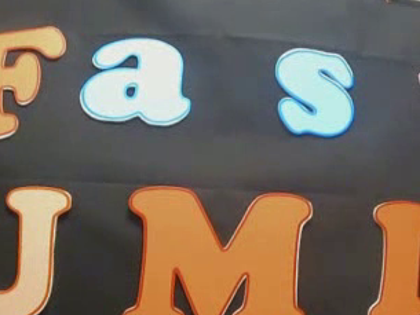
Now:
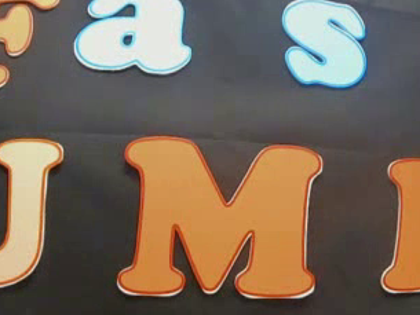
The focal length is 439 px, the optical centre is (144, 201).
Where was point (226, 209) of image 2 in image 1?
[223, 253]
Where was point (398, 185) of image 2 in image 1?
[383, 226]
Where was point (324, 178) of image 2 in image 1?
[314, 222]
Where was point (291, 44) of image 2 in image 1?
[284, 95]
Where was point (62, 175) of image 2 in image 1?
[70, 221]
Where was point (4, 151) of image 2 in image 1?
[15, 198]
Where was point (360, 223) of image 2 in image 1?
[347, 263]
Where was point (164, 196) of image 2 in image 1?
[165, 241]
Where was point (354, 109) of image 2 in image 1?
[342, 156]
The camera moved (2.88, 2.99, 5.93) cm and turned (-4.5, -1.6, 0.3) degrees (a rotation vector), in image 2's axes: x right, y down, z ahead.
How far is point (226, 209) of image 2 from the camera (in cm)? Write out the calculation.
Same point in image 1: (223, 253)
Lens distortion: too large to triangulate
Estimated depth ≈ 76.7 cm
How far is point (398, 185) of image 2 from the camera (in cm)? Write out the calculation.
Same point in image 1: (383, 226)
Lens distortion: too large to triangulate
Estimated depth ≈ 76.0 cm
